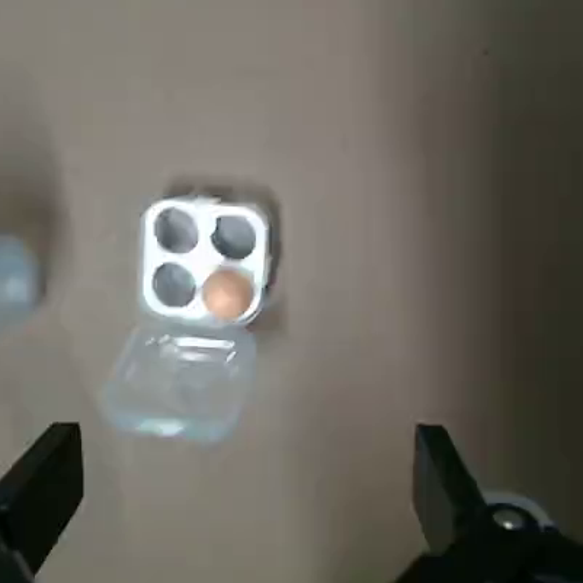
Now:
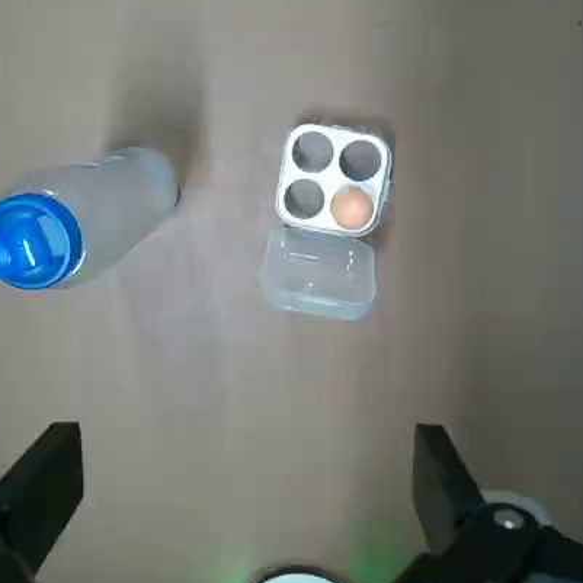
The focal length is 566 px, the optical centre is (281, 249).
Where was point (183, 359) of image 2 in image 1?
hidden
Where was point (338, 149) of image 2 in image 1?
[205, 226]
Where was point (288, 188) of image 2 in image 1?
[155, 273]
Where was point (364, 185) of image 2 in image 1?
[238, 267]
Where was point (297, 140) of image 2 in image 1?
[156, 219]
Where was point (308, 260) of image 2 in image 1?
[183, 358]
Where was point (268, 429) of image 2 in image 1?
[175, 543]
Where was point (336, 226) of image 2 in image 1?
[211, 316]
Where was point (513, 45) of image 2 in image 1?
[406, 87]
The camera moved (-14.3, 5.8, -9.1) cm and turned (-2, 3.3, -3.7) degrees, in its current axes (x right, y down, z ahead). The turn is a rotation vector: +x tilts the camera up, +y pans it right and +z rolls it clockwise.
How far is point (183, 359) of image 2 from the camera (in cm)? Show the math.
In image 1: hidden, so can't triangulate
Estimated depth ≈ 64.4 cm
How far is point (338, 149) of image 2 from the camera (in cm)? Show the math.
In image 1: (205, 226)
Lens distortion: small
Without the rotation = (205, 226) rotated by (2, -3.3, 3.7) degrees = (174, 200)
Shift in x = 174 − 338 = -164 px
Pixels from centre = 174 − 281 = -107 px
Depth = (focal length × move right − pixels from centre × move ahead) / shift = (566 × (-14.3) − (-107) × (-9.1)) / (-164) = (-8093.8 − 973.7) / (-164) = -9067.5 / (-164) = 55.3 cm
